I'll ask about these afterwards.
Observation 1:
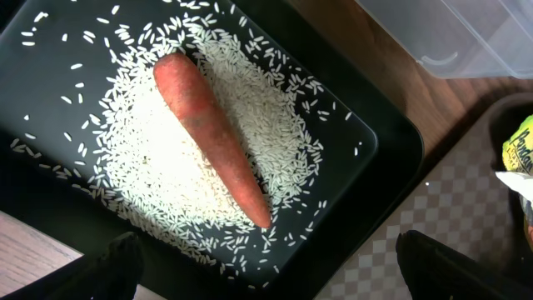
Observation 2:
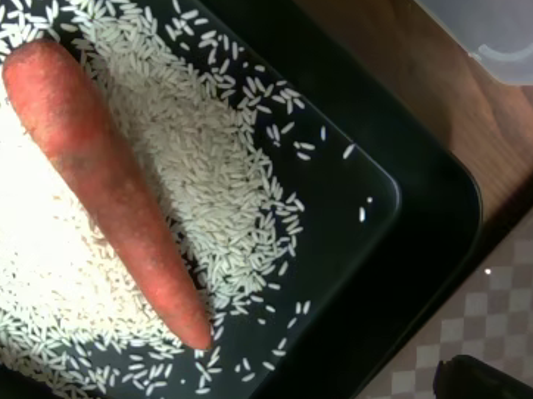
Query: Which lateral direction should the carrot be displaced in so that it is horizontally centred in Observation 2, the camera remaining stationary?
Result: Right
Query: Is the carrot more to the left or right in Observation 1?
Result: Left
